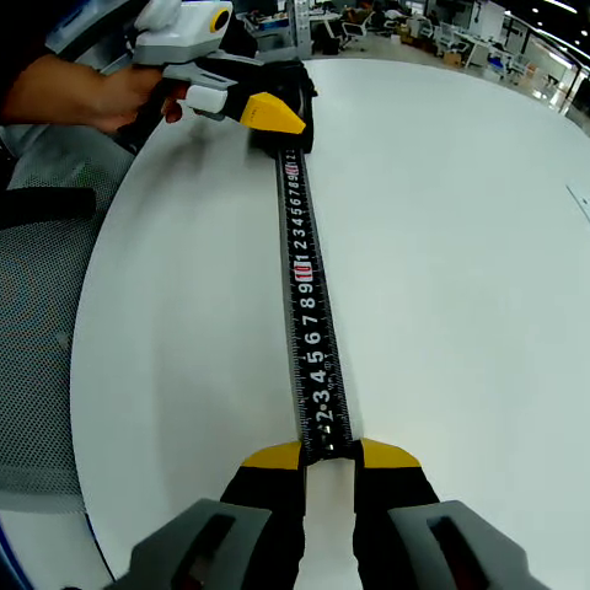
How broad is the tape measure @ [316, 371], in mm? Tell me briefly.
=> 22 mm, roughly.
